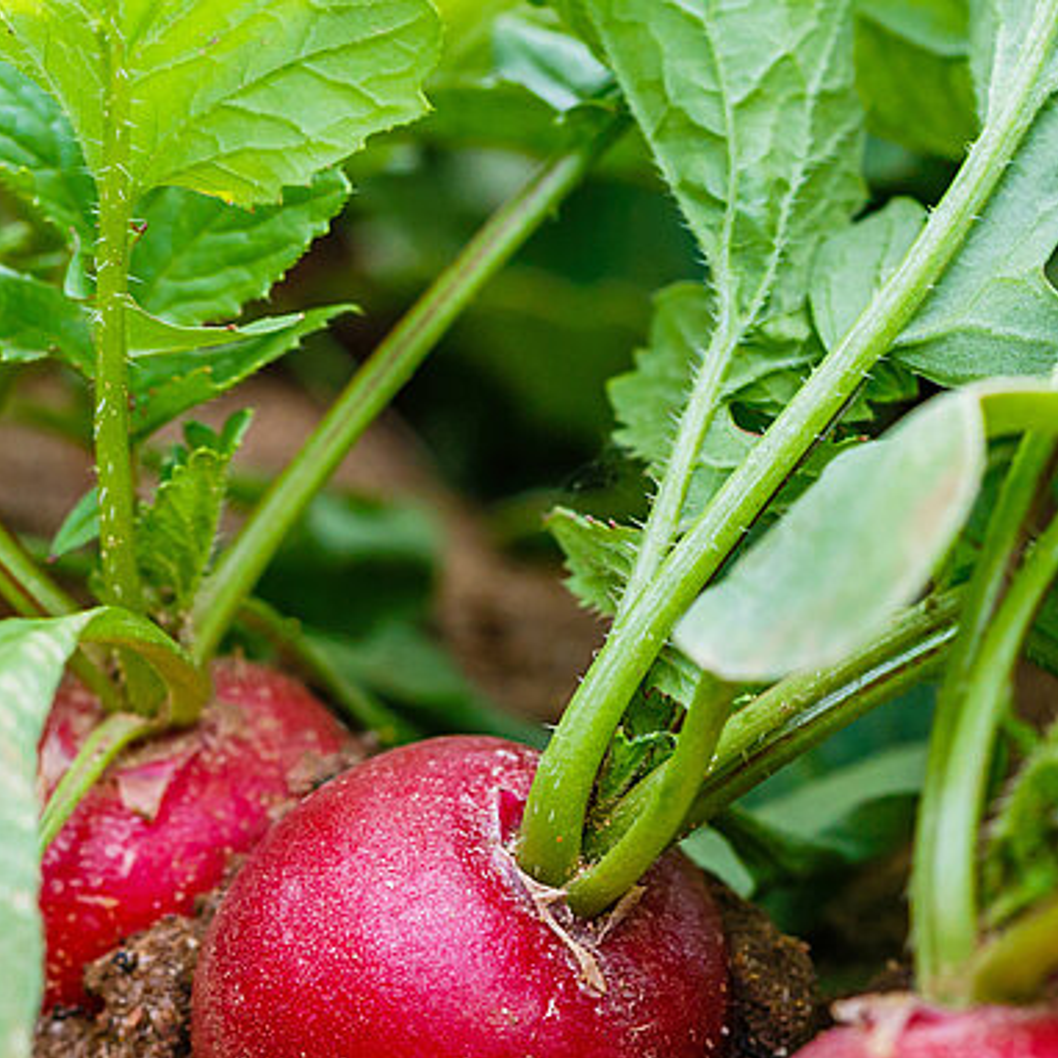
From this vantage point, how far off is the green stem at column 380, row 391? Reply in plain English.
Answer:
About 247 millimeters from the camera.
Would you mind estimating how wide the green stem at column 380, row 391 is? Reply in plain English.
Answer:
I'd estimate 3 millimeters.
